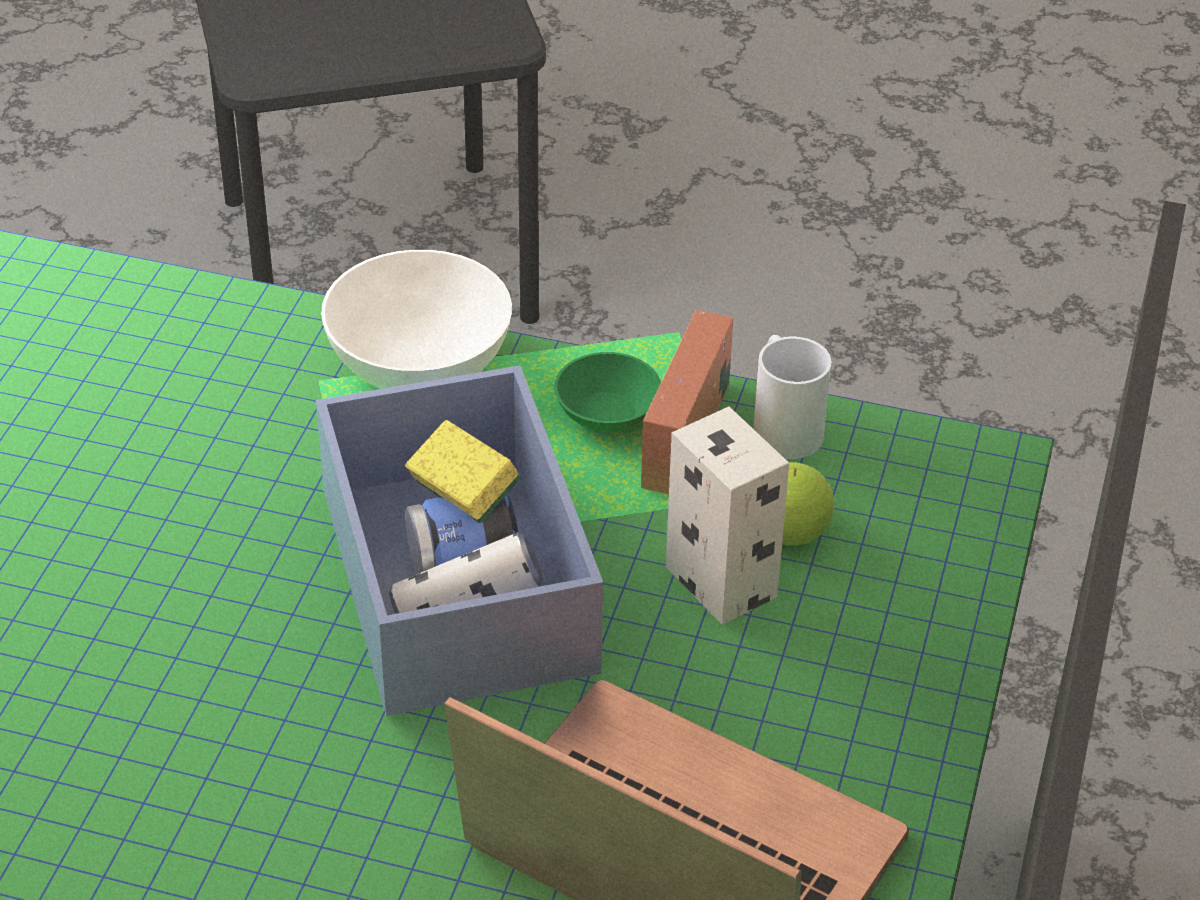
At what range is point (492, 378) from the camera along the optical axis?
7.573 ft

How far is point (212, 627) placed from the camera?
2.225 metres

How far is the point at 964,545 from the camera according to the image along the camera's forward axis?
91.20 inches

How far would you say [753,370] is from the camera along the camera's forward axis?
135.16 inches

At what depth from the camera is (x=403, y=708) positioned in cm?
214.8

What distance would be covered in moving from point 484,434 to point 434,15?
42.52 inches

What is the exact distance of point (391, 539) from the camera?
2307 millimetres

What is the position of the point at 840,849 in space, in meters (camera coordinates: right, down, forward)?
(0.204, 0.338, 2.031)

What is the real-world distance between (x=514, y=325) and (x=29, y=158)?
871 millimetres

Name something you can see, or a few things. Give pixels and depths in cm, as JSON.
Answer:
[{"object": "box", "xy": [726, 514], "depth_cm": 214.2}]

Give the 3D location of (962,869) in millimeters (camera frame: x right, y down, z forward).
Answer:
(421, 488, 2790)

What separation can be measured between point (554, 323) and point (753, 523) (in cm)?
137.6

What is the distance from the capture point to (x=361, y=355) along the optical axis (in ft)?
8.167

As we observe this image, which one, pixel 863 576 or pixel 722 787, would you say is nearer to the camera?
pixel 722 787

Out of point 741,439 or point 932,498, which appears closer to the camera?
point 741,439

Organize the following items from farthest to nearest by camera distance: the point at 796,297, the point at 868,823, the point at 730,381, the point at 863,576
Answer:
1. the point at 796,297
2. the point at 730,381
3. the point at 863,576
4. the point at 868,823

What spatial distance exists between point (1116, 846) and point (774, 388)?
82.9 cm

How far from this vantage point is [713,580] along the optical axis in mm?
2214
